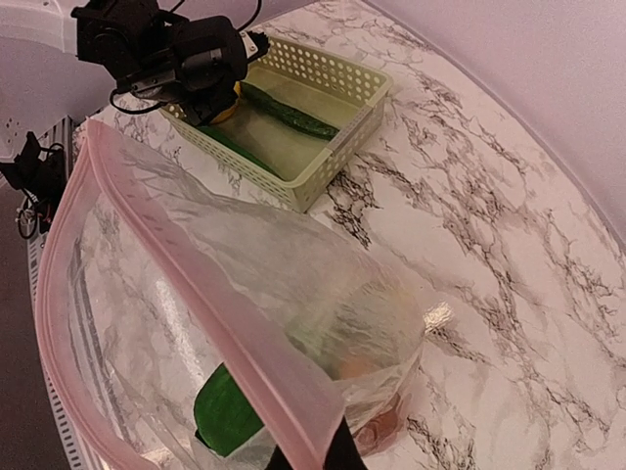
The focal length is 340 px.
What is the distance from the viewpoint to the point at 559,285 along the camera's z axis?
1.096 ft

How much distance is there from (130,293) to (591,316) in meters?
0.611

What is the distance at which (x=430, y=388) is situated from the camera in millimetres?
319

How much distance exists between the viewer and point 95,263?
44.8 cm

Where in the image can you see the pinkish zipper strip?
(210,324)

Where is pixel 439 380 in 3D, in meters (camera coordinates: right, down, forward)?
(0.145, 0.160, 0.321)

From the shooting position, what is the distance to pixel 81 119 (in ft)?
2.215

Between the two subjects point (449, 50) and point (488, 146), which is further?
point (449, 50)

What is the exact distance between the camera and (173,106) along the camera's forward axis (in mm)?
474

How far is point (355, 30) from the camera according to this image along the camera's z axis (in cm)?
57.6

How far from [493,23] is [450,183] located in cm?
27.8

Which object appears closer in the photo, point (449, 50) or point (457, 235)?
point (457, 235)

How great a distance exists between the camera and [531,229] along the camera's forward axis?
0.369 meters

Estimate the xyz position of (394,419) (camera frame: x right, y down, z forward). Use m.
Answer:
(0.093, 0.194, 0.305)

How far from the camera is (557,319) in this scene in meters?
0.319

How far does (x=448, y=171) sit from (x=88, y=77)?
754 mm

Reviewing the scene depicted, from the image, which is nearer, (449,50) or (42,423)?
(42,423)

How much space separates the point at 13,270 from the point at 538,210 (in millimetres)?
888
